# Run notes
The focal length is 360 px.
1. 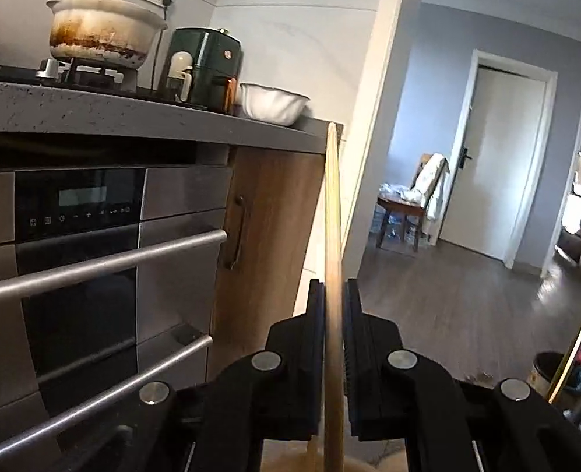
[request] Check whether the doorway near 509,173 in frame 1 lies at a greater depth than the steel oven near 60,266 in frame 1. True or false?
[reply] true
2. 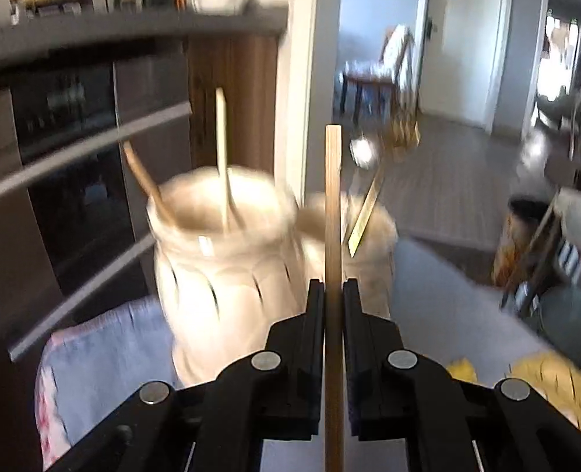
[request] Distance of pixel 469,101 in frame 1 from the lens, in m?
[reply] 2.98 m
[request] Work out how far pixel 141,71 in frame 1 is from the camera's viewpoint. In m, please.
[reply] 0.91 m
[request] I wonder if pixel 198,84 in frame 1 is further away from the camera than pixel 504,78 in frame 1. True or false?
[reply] false
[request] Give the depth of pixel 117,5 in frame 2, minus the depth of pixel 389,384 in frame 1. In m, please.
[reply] 0.77 m
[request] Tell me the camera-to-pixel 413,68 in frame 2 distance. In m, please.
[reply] 3.00 m
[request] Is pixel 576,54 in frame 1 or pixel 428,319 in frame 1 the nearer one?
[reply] pixel 428,319 in frame 1
